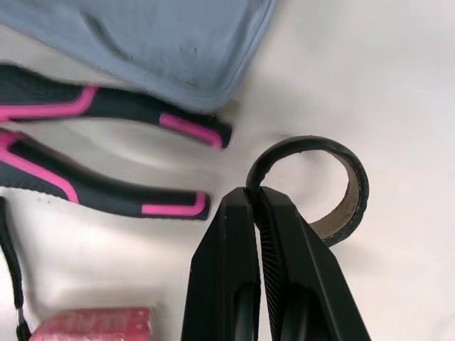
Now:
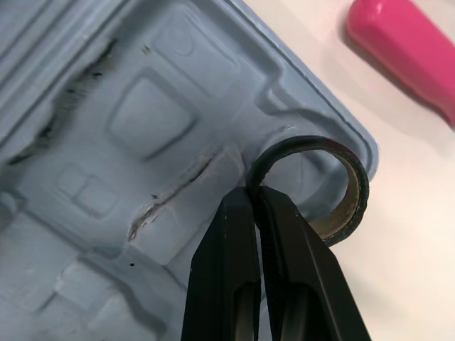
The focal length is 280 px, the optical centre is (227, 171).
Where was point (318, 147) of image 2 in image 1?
on the gripper
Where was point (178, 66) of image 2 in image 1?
out of view
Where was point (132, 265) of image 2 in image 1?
out of view
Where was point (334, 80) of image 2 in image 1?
out of view
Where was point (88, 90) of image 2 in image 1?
out of view
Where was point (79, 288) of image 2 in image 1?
out of view
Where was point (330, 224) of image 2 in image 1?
on the gripper
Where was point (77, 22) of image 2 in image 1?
out of view
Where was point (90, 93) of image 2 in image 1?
out of view
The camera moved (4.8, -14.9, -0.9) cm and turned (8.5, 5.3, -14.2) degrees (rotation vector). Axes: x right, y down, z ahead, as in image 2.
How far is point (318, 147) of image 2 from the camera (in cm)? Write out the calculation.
Match in image 1: it moves with the camera, so can't triangulate
Estimated depth ≈ 10.0 cm
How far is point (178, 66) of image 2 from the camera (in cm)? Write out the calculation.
Match in image 1: out of view, so can't triangulate
Estimated depth ≈ 11.3 cm
